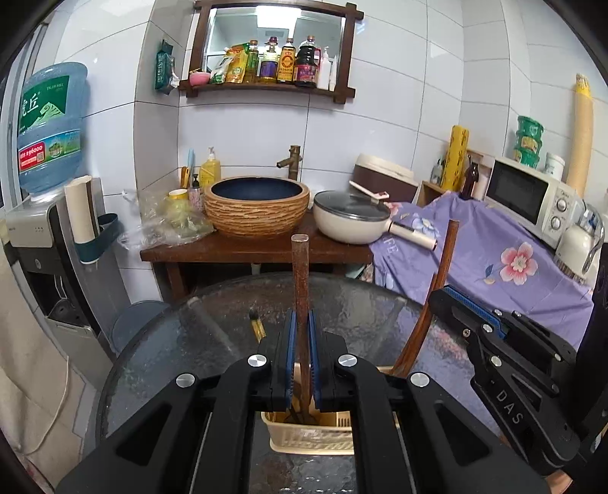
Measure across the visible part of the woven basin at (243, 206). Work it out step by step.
Real span ≈ 33.7 cm
Edge pixels: (205, 204), (306, 209)
Span in the image = sqrt((306 - 205)^2 + (209 - 204)^2) = 101 px
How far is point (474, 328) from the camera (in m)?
0.101
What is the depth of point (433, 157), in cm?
109.1
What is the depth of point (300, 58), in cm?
68.8
